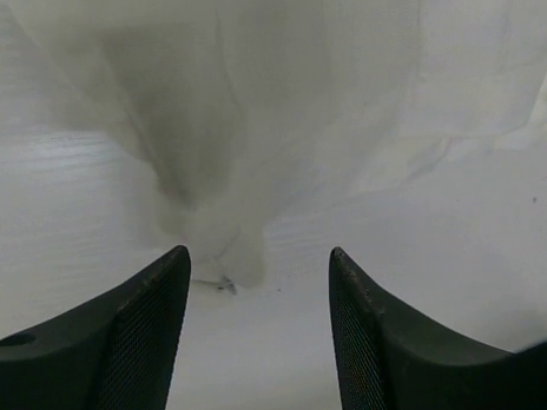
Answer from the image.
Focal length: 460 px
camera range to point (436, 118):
22.3 cm
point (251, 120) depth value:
18.7 cm
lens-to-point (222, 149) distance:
18.9 cm
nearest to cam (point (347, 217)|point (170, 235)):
point (170, 235)
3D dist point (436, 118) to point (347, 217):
6.5 cm
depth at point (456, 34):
19.9 cm
